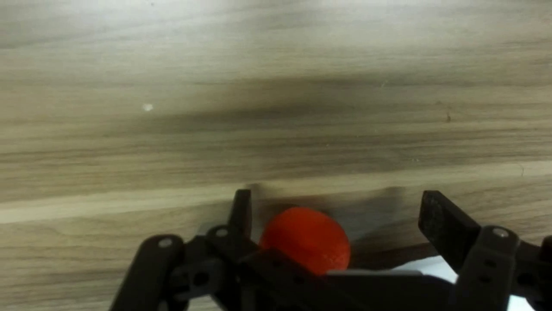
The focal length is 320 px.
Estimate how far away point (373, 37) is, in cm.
15.0
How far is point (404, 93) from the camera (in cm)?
16.0
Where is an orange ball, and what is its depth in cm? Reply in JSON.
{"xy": [303, 233], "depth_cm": 14.5}
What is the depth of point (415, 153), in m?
0.17
